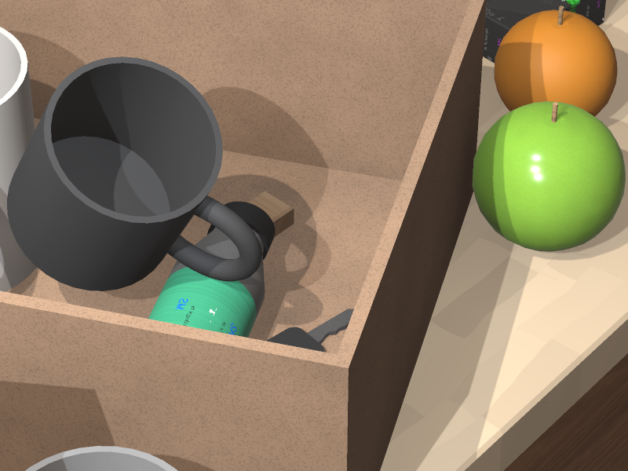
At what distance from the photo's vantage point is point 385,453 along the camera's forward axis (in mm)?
917

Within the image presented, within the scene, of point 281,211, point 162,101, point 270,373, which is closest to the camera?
point 270,373

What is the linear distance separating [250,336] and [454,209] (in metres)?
0.12

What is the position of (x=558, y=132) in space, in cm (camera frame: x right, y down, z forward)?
(11.5, -4.9, 98.3)

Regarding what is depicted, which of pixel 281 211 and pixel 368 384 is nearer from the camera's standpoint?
pixel 368 384

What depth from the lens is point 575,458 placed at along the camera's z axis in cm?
218.8

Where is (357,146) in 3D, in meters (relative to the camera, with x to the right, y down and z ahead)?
(0.022, -0.045, 1.051)

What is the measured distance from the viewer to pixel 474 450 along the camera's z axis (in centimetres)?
92.0

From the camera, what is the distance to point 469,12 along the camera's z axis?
966mm

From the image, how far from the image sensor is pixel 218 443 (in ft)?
2.74

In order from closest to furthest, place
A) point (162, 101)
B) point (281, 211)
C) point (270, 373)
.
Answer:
point (270, 373) < point (162, 101) < point (281, 211)

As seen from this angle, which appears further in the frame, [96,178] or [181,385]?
[96,178]

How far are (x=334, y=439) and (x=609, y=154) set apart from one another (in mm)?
247

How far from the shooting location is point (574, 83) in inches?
41.53

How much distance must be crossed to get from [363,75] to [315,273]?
0.10 meters

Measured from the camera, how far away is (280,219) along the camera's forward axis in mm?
1020

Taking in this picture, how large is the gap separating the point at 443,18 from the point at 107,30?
0.575ft

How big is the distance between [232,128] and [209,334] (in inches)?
10.97

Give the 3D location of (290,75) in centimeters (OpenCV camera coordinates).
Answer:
(-1.1, -7.9, 103.3)

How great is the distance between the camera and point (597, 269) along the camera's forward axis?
1.01 m

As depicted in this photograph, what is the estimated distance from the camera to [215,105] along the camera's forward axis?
3.472 ft
